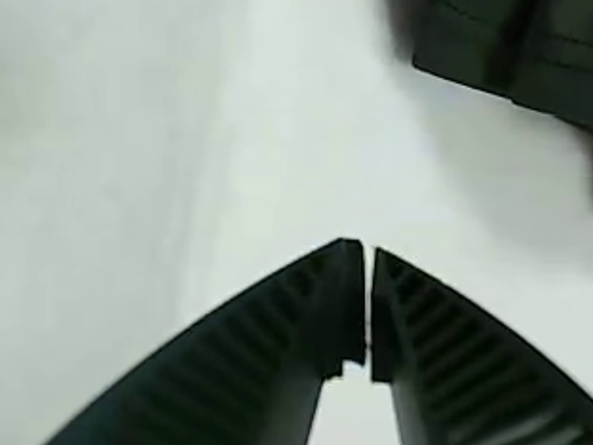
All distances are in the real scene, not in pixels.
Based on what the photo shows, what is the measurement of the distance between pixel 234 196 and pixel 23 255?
4.5 centimetres

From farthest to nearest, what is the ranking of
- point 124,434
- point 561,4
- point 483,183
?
point 483,183 → point 561,4 → point 124,434

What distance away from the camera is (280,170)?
0.20 m

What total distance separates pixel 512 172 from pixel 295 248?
63 millimetres

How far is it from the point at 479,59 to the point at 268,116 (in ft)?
0.17

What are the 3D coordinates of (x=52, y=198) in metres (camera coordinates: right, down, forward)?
(-0.051, -0.005, 0.186)

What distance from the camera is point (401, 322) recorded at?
116 millimetres

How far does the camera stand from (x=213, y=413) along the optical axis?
0.10m

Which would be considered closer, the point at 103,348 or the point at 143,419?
the point at 143,419

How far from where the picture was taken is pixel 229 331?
11.4 centimetres

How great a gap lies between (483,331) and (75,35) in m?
0.11

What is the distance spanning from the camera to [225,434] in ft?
0.31

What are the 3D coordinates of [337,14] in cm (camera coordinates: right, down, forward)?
(1.0, -5.0, 20.2)

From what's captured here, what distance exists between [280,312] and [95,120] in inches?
3.41

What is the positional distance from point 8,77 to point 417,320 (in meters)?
0.11

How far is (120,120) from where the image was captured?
0.619 feet

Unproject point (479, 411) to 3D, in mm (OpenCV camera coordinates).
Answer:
(20, 21, 97)

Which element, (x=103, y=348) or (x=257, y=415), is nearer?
(x=257, y=415)

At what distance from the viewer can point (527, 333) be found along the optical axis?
0.765 feet

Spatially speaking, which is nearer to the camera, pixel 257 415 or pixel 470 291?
pixel 257 415

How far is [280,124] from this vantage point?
201 millimetres

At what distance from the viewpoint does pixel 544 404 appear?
0.10 meters

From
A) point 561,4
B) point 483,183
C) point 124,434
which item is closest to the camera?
point 124,434
